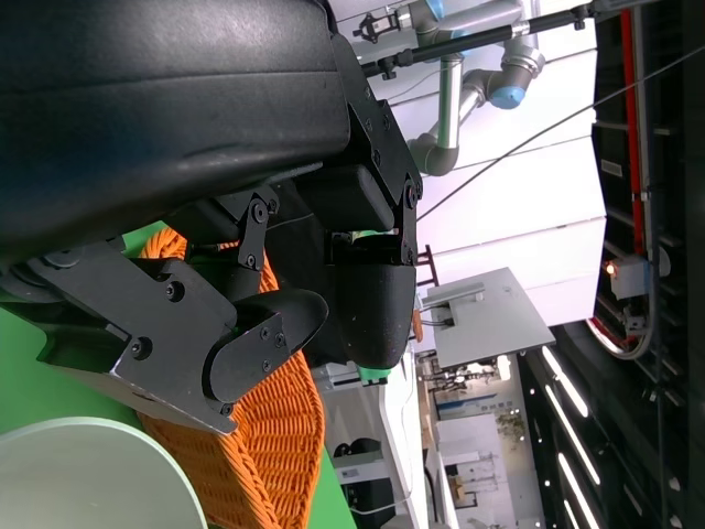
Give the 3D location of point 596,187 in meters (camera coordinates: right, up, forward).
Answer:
(1.127, 0.369, 2.037)

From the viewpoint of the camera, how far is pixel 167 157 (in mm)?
63

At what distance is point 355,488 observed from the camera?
5.538ft

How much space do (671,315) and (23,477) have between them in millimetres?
5560

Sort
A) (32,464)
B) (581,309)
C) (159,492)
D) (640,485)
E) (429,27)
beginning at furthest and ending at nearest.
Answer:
(640,485), (581,309), (429,27), (159,492), (32,464)

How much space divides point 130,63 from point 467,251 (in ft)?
7.193

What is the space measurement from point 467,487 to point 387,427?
17.013 ft

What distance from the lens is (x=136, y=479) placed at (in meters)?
0.222

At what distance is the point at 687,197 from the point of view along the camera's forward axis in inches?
149.85

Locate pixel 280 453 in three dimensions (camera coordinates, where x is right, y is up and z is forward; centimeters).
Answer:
(-8.4, -19.9, 45.5)

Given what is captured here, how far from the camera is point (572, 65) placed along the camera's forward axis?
180.7 cm

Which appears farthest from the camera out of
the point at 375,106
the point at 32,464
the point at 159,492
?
the point at 159,492

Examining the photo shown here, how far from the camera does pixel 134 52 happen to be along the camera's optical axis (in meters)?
0.057

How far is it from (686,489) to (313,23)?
5.745 m

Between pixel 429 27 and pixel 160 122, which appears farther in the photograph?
pixel 429 27

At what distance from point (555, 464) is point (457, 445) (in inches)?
48.55

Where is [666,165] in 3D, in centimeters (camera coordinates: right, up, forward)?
(295.3, 95.7, 409.4)

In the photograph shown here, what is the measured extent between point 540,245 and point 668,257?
10.371 feet

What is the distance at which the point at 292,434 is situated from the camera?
1.563 ft

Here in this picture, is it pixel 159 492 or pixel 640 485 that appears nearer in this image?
pixel 159 492

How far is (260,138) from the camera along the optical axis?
0.252 ft

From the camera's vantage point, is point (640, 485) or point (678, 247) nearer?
point (678, 247)

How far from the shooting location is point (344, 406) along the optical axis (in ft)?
9.274
